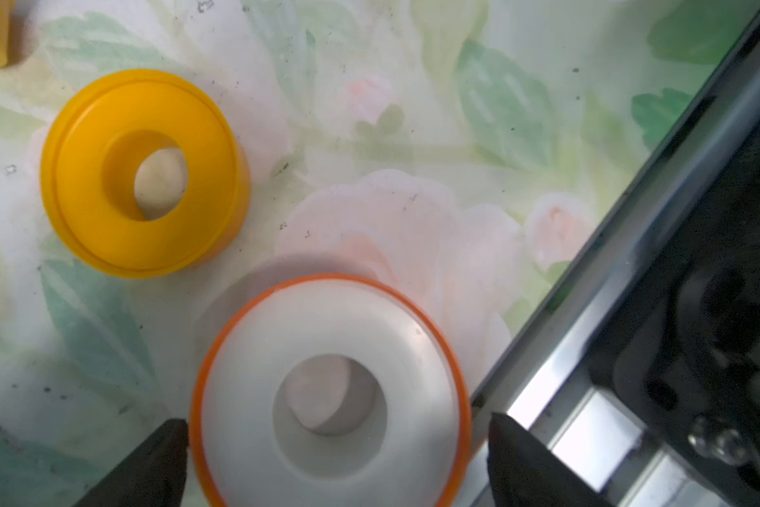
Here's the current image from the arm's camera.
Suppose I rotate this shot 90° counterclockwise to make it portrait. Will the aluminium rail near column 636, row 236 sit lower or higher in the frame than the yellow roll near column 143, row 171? higher
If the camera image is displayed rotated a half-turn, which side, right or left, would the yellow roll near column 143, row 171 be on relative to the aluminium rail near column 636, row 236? right
